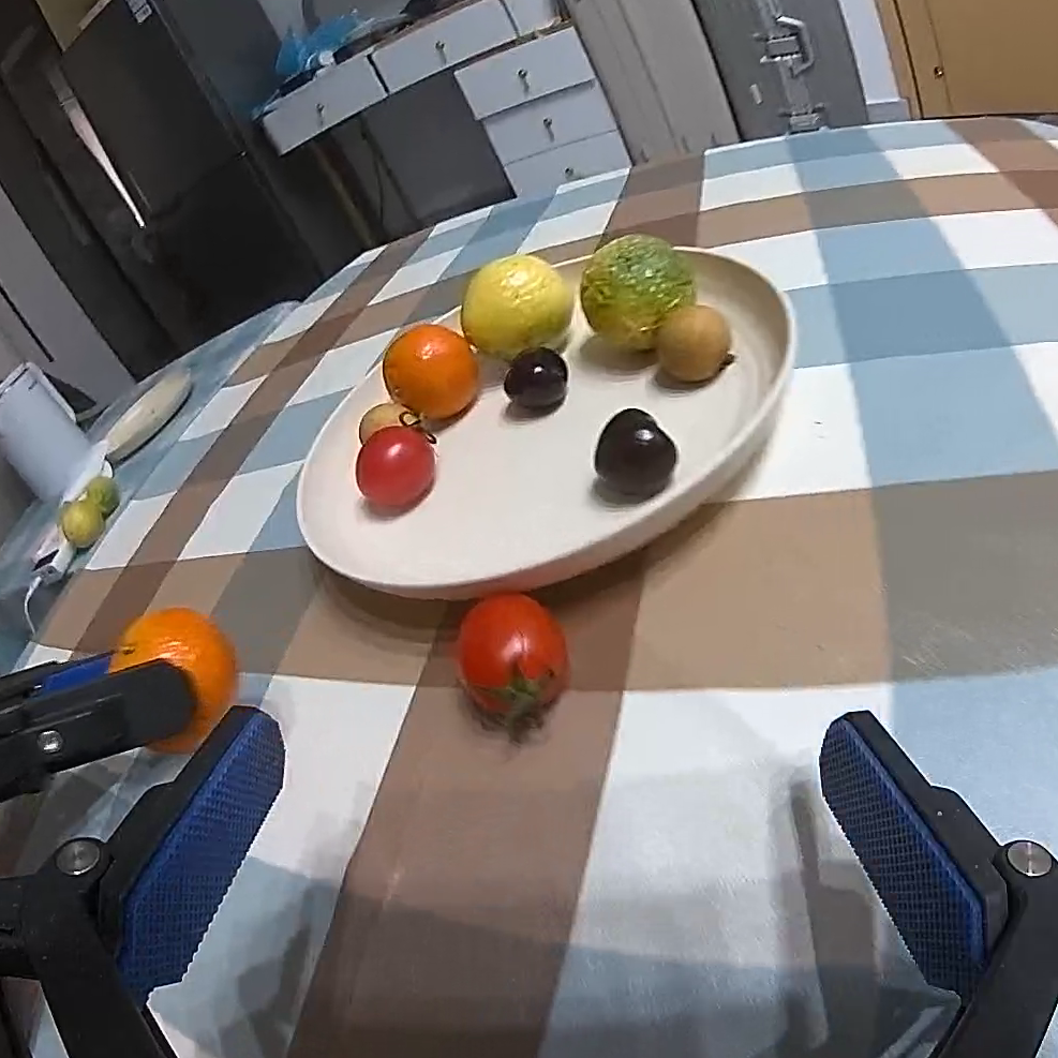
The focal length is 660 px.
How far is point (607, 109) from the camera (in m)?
1.481
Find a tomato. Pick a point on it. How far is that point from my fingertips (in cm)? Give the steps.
Where the fingertips would meet: at (554, 717), depth ≈ 12.9 cm
Tomato: at (510, 658), depth ≈ 15.3 cm
Ahead = object depth − fingertip depth = 15.3 − 12.9 = 2.4 cm
Right of the fingertips ≈ -1.0 cm
Down from the fingertips ≈ -0.8 cm
Distance = √(ahead² + right² + down²) = √(2.4² + (-1.0)² + (-0.8)²) = 2.7 cm
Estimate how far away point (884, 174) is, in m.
0.321
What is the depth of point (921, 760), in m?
0.119
